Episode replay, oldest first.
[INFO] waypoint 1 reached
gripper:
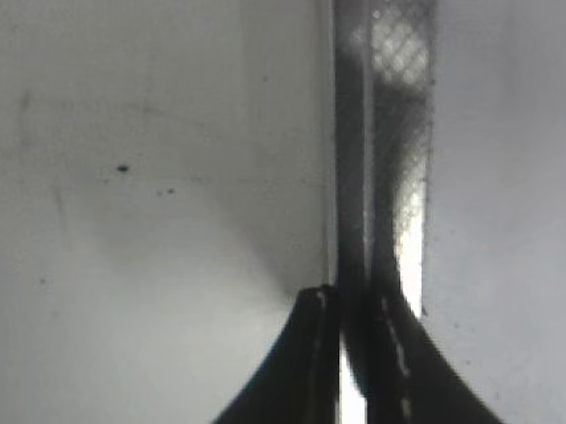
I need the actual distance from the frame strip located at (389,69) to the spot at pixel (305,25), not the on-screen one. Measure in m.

~0.015 m.

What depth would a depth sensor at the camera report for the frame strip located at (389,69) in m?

~0.105 m.

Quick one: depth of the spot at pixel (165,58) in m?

~0.106 m.

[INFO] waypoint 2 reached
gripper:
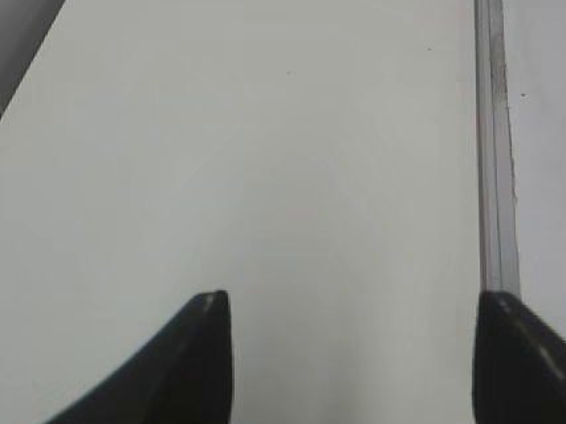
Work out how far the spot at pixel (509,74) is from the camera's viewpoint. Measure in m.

~0.456 m.

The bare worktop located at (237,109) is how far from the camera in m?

~0.458 m.

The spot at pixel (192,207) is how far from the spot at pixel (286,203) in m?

~0.059 m.

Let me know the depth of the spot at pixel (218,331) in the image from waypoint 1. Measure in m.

~0.130 m.

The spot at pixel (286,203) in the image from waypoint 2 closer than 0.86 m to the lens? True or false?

True.

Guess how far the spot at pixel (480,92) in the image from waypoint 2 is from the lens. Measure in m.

~0.450 m.

